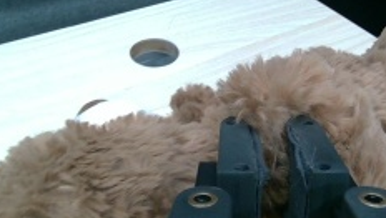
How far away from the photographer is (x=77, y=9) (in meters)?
1.674

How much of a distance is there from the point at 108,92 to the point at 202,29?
0.142 m

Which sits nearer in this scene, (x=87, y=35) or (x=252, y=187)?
(x=252, y=187)

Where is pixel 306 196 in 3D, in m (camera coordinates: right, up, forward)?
(0.025, -0.019, 0.075)

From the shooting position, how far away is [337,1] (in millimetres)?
1368

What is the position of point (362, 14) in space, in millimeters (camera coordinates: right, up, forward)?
(614, 346, 1265)

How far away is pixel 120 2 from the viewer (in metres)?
1.735

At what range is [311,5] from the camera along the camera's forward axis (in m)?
0.474

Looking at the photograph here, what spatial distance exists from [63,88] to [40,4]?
151.8 cm

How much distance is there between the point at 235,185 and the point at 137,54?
0.333m

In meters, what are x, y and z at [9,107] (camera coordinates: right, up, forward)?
(-0.153, 0.001, 0.324)

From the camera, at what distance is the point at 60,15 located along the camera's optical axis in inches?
64.20

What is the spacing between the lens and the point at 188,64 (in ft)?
1.227

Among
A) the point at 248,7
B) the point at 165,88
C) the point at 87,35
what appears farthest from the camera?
the point at 248,7

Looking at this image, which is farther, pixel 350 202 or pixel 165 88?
pixel 165 88

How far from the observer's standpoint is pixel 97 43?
0.393m

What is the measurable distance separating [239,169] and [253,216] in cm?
1.1

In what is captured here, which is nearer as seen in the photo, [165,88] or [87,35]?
[165,88]

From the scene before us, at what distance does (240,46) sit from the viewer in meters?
0.400

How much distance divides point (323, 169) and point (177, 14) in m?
0.390

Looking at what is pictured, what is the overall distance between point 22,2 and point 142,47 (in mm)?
1510

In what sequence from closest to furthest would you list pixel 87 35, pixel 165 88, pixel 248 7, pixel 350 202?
pixel 350 202 < pixel 165 88 < pixel 87 35 < pixel 248 7

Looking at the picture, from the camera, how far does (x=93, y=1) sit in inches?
68.13
